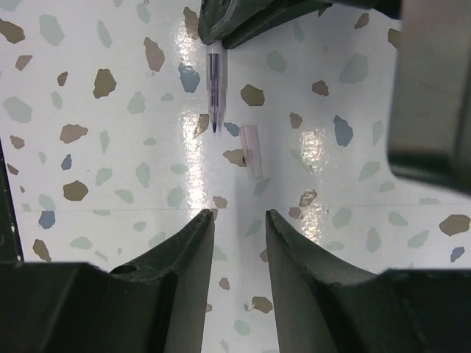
To be in line with the small translucent pinkish pen cap, the fingertips should slide 5 millimetres right.
Looking down the gripper's axis, the fingertips are behind the small translucent pinkish pen cap by 62 millimetres.
